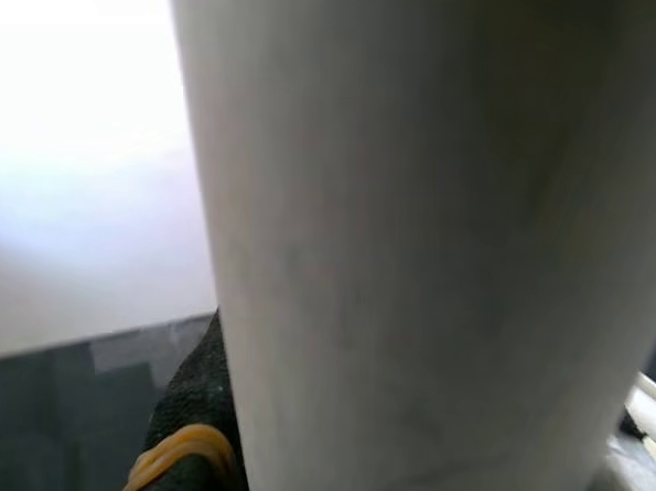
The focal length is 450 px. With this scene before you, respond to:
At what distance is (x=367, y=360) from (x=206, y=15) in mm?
45

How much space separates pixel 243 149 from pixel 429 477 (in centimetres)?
5.1

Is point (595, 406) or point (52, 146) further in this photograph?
point (52, 146)

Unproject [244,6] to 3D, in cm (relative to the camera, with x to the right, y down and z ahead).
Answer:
(-0.9, -2.6, 4.7)

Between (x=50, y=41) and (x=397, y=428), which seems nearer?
(x=397, y=428)

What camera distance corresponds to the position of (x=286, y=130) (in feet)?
0.160

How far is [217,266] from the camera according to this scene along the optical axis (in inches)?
2.55

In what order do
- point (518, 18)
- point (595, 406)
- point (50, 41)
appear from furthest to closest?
point (50, 41) > point (595, 406) > point (518, 18)

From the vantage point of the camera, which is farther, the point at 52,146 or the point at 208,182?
the point at 52,146

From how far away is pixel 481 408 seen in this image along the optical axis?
0.188ft

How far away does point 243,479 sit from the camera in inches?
2.70

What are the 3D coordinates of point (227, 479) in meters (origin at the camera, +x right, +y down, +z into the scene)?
(-0.015, 0.034, 0.065)

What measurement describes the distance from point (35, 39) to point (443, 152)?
3.274 feet

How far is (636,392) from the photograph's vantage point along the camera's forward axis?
1.026ft

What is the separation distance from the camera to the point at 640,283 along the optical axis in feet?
0.179

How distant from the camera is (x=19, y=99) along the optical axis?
81.3 centimetres

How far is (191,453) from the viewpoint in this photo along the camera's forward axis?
0.206 ft

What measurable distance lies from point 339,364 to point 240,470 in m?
0.027

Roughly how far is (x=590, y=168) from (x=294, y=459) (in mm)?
55

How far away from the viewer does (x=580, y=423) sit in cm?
6.2

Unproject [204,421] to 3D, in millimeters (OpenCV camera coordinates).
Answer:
(-18, 26, 66)

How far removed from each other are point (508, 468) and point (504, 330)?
2.4 centimetres

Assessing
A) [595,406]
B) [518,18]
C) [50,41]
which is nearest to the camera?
[518,18]
